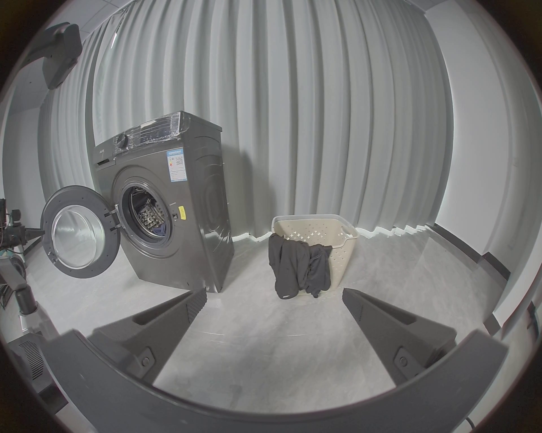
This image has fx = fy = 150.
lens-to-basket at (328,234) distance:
819 mm
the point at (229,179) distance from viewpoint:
1011 mm
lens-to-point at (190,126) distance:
420 mm
